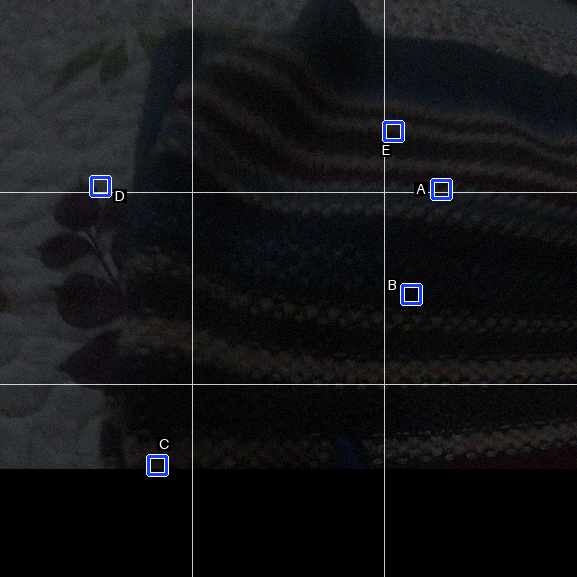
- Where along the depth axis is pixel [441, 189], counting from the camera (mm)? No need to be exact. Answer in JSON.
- {"value_mm": 143}
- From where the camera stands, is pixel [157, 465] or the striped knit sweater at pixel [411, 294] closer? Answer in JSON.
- {"value": "pixel [157, 465]"}
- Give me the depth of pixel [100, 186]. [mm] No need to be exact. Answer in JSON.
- {"value_mm": 171}
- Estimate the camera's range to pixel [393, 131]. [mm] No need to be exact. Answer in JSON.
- {"value_mm": 169}
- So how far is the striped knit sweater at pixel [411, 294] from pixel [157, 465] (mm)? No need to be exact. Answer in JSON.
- {"value_mm": 90}
